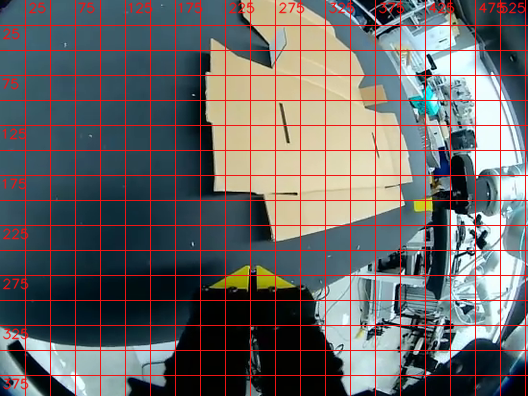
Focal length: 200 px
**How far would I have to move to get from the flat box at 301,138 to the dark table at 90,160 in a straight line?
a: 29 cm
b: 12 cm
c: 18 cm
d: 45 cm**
c

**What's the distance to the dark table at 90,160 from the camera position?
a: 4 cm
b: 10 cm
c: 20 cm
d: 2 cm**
b

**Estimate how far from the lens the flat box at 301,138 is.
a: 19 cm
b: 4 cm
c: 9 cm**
a

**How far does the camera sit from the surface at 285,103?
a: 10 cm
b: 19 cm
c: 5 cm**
b

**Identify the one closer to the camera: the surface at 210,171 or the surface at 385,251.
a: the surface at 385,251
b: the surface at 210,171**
b

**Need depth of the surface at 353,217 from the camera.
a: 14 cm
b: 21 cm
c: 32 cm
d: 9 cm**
b

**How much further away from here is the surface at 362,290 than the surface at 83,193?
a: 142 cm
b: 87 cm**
a

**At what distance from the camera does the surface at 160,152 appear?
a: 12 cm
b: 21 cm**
a

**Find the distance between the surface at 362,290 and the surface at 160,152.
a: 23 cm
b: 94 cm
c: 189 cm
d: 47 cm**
c

